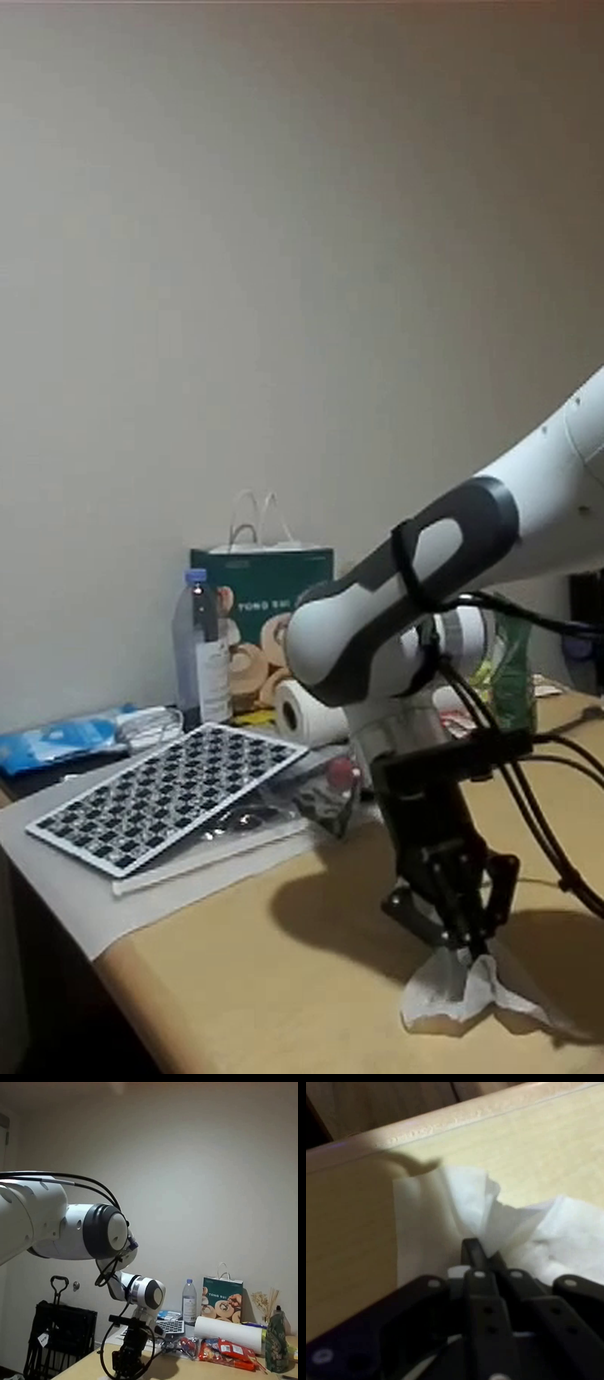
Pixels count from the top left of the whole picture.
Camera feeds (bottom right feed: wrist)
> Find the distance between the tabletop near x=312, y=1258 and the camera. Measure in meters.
0.178 meters, roughly.
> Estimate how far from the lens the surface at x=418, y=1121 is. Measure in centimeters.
Roughly 21.0 centimeters.
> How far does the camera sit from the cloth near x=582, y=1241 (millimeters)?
Somewhere near 166 millimeters.
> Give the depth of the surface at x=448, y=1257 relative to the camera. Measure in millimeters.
About 171 millimeters.
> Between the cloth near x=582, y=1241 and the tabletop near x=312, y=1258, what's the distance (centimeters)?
Approximately 14.2 centimeters.
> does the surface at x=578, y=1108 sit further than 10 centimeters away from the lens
Yes
